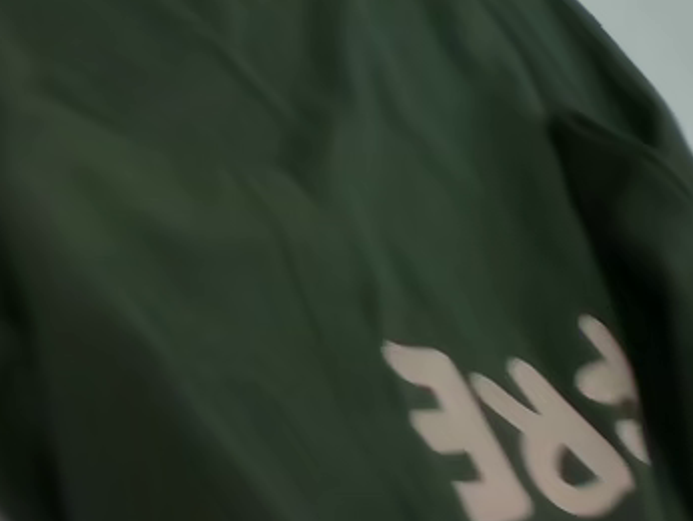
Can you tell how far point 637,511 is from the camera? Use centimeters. Around 34.9 centimeters.
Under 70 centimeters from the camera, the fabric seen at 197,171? Yep.
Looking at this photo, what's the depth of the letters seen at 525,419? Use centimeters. Around 34.7 centimeters.
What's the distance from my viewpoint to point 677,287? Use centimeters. Around 38.4 centimeters.
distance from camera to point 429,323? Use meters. Around 0.344 meters.
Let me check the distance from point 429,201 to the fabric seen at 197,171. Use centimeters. Around 10.0 centimeters.
